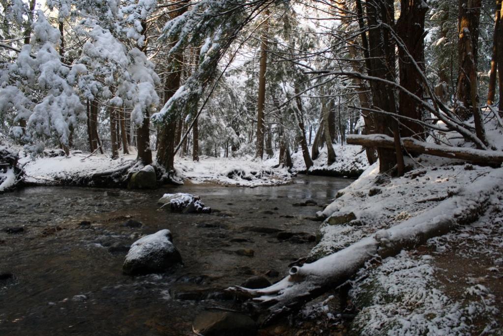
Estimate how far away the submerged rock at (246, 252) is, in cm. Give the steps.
Edges: (235, 251), (254, 254)
Real size ≈ 31.6 cm
Size in pixels = sqrt((254 - 235)^2 + (254 - 251)^2) = 19 px
Focal length ≈ 320 px
Depth = focal length * real size / size in pixels = 320 * 31.6 / 19 = 532.2 cm
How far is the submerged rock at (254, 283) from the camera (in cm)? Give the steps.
Edges: (240, 285), (270, 282)
Real size ≈ 35.3 cm
Size in pixels = sqrt((270 - 240)^2 + (285 - 282)^2) = 30 px
Depth = focal length * real size / size in pixels = 320 * 35.3 / 30 = 376.5 cm
